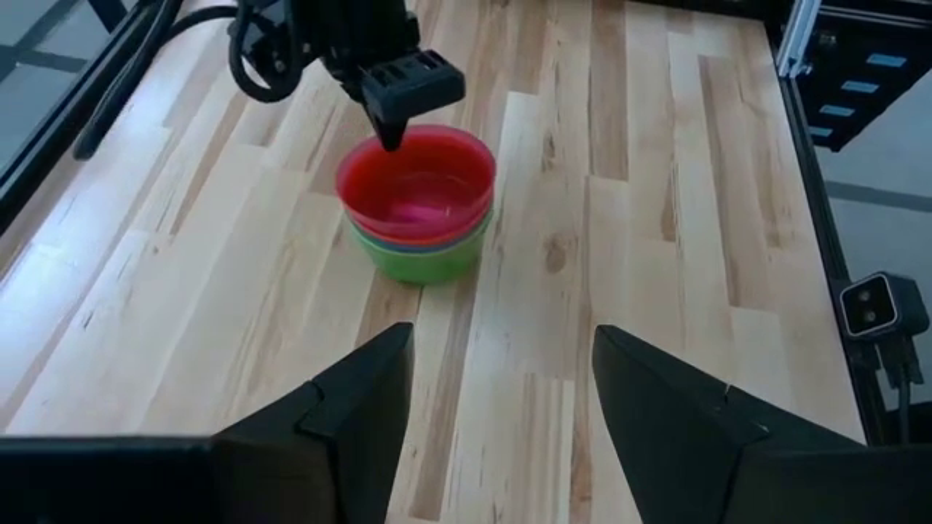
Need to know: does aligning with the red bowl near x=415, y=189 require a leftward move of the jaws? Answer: yes
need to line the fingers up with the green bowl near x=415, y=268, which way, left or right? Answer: left
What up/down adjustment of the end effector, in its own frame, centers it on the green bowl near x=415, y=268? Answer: down 7.5 centimeters
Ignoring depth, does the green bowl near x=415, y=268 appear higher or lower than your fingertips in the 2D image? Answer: higher
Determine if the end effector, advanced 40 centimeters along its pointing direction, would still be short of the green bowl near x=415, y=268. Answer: no
